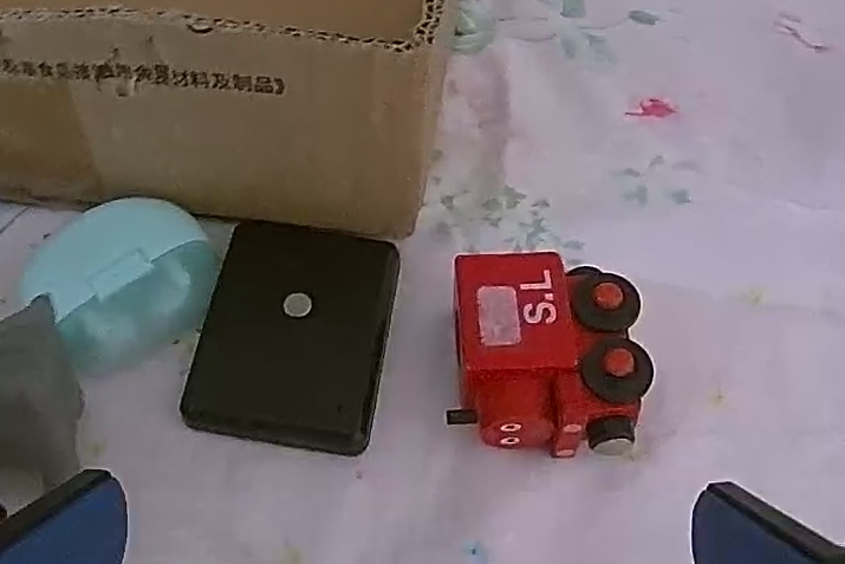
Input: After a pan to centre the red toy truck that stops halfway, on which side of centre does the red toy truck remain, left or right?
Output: right
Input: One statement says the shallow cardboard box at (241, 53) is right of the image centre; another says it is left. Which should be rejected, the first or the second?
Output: the first
